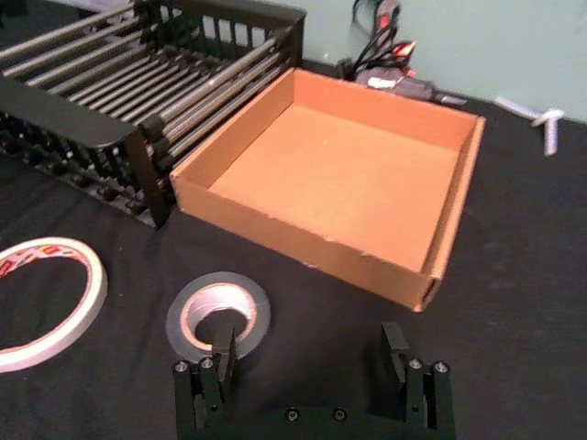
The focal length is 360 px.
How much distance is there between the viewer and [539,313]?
24.0 centimetres

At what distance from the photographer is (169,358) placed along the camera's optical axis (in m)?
0.215

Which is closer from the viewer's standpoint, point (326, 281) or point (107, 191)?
point (326, 281)

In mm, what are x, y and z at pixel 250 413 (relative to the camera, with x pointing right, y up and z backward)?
(-25, -103, -196)

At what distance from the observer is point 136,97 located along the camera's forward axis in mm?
400

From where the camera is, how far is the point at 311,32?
0.471m

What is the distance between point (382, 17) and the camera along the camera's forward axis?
0.390 meters

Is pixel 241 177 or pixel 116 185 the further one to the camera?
pixel 241 177

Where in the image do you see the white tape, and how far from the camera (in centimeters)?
(86, 302), 22.6 centimeters

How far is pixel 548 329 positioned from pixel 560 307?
0.023 m

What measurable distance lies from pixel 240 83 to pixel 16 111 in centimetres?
16.7

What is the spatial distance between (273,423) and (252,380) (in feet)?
0.296

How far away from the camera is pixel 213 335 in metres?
0.225

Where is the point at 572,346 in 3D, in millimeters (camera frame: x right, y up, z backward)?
(174, -76, -225)

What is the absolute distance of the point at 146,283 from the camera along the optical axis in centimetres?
25.0

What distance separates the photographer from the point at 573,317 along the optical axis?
0.781 feet

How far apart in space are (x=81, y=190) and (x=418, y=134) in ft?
1.048

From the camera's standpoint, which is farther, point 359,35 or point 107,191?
point 359,35
